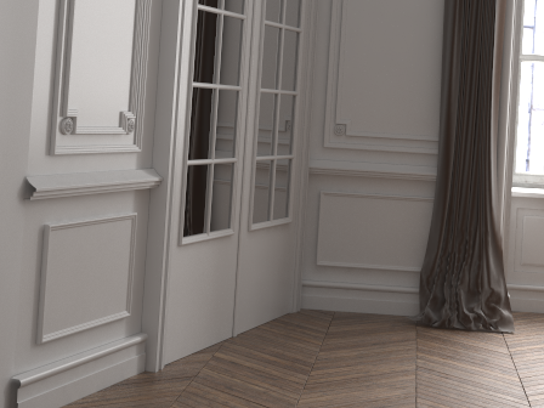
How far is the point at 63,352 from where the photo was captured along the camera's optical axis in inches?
158

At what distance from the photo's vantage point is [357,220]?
233 inches

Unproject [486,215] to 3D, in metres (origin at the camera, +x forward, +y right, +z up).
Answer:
(5.69, 1.14, -0.06)

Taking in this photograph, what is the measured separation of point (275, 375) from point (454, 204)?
171 centimetres

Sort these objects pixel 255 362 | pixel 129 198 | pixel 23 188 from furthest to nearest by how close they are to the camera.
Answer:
1. pixel 255 362
2. pixel 129 198
3. pixel 23 188

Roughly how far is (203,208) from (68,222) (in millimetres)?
980

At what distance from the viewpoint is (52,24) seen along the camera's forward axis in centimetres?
372

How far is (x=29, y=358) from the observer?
12.6 ft

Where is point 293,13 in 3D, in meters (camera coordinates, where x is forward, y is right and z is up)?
(5.52, 0.11, 0.99)

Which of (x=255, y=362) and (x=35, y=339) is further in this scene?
(x=255, y=362)

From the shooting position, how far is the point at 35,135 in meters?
3.71

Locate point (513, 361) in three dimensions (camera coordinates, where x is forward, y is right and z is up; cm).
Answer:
(496, 111, -72)

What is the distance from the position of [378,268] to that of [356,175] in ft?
1.72

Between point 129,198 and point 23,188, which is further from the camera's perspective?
point 129,198

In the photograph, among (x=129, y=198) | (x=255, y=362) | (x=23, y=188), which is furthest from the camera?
(x=255, y=362)

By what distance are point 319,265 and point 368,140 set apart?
73cm

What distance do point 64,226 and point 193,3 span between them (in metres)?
1.17

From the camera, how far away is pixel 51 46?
3734mm

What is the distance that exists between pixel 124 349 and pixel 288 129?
1.71 metres

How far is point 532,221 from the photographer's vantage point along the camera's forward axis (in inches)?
242

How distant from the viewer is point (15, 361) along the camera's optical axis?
376 centimetres

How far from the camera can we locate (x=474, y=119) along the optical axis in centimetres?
570
